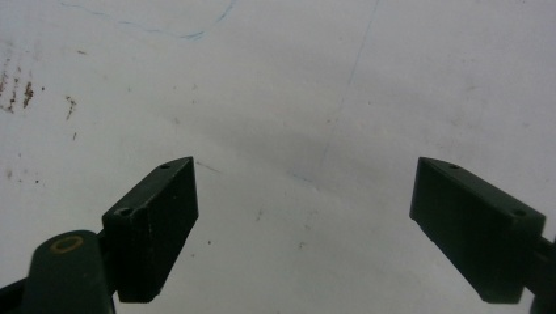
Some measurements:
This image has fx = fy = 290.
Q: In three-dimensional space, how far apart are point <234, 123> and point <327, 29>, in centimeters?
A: Approximately 7.0 centimeters.
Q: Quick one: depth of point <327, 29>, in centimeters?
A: It's 14.8 centimeters away.
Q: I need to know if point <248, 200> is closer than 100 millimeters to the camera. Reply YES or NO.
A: NO
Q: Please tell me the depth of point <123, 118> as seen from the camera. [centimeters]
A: 17.1 centimeters from the camera.
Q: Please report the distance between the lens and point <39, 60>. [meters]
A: It's about 0.182 meters away.
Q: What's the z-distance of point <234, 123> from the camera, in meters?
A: About 0.158 meters from the camera.
